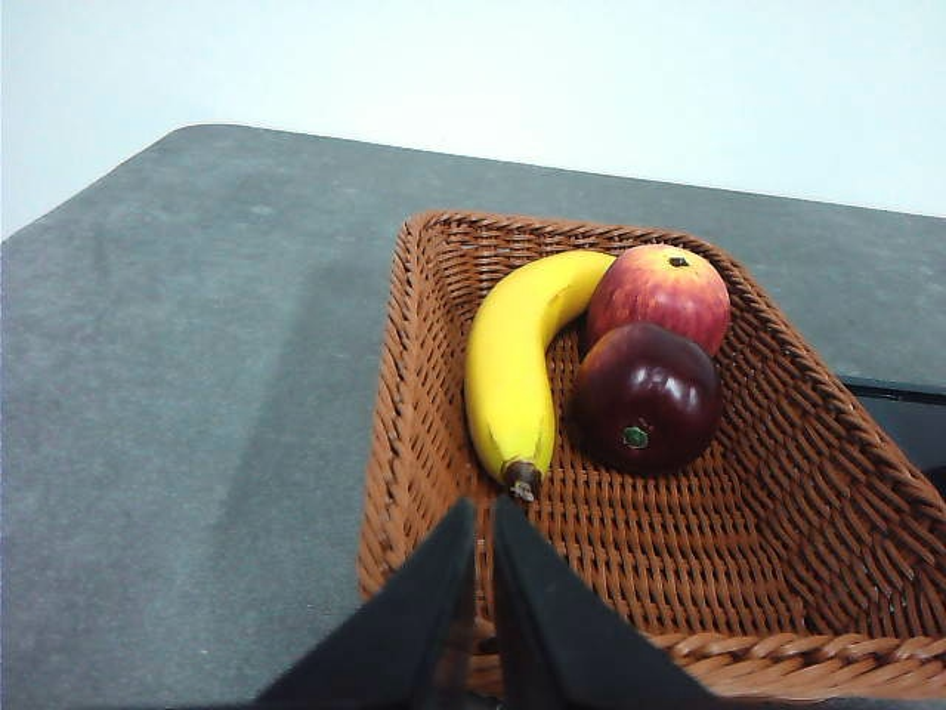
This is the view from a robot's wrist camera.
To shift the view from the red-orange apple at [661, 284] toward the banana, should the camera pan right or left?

left

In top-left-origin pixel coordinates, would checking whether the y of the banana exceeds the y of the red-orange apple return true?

yes

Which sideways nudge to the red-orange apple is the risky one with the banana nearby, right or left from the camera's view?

left

